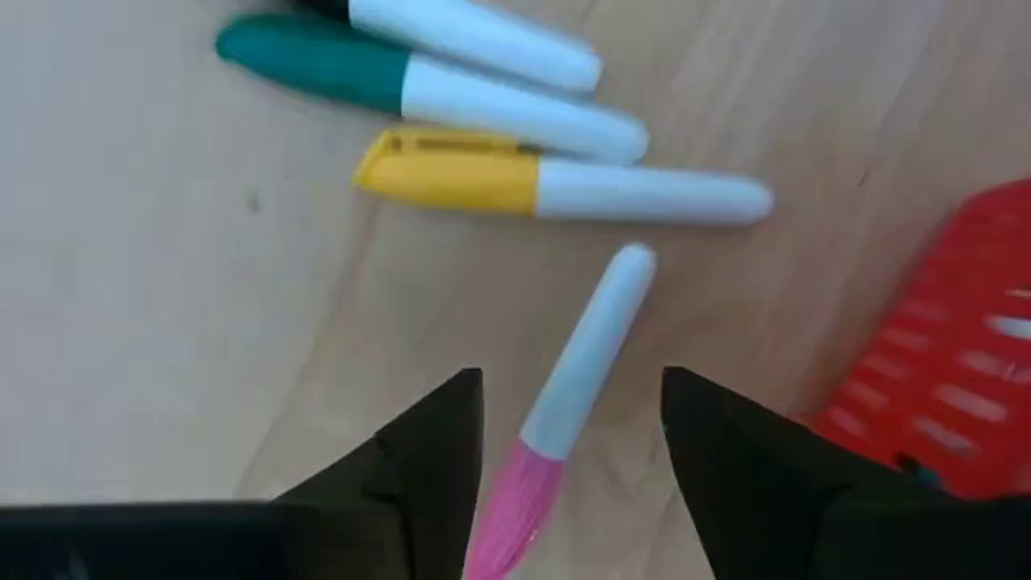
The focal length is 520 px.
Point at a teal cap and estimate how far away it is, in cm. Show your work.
Location: (298, 49)
Endpoints: (225, 28), (404, 83)
Size in the image = √((404 − 225)² + (83 − 28)²) = 187 px
True size ≈ 4.1 cm
Distance = focal length × true size / size in the image = 520 × 4.1 / 187 = 11.4 cm
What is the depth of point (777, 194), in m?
0.124
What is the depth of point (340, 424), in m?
0.136
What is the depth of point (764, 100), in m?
0.120
